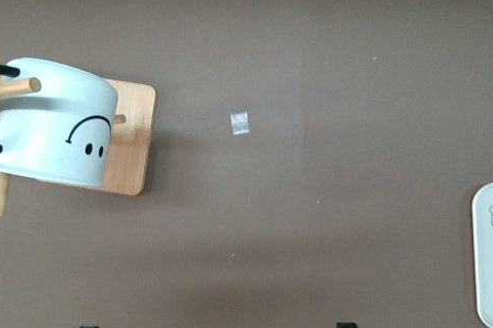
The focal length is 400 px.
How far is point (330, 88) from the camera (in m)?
0.576
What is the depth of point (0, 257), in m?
0.586
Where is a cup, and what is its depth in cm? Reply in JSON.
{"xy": [49, 135], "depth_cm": 28.3}
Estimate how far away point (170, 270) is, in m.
0.587
